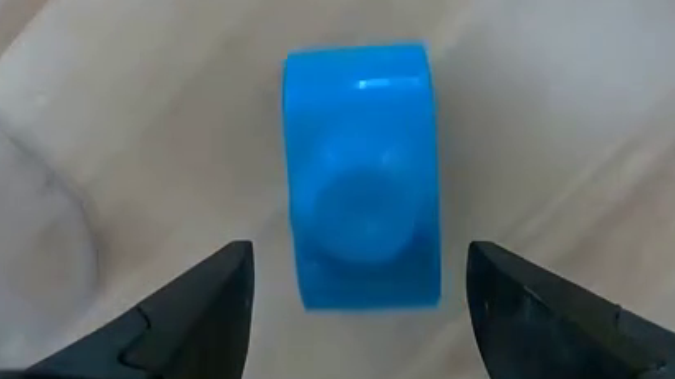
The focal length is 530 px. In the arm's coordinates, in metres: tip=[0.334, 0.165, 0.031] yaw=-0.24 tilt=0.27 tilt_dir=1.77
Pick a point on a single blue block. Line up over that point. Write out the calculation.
Single blue block: pixel (358, 178)
Spot straight below the gripper: (366, 268)
Error right in the picture ~ -0.001 m
Error up in the picture ~ 0.020 m
Picture right, in the arm's axes = (cos(yaw), sin(yaw)) = (cos(-0.24), sin(-0.24)) = (0.971, -0.238)
Picture up, in the arm's axes = (-sin(yaw), cos(yaw)) = (0.238, 0.971)
Move = error right * picture right + error up * picture up = -0.001 * (0.971, -0.238) + 0.020 * (0.238, 0.971) = (0.004, 0.020) m
New position = tip + move = (0.334, 0.165) + (0.004, 0.020) = (0.338, 0.185) m
Distance to move = sqrt(0.004**2 + 0.020**2) = 0.02040 m
Lined up already (within 0.02 m)? 0.02040 >= 0.02, so no
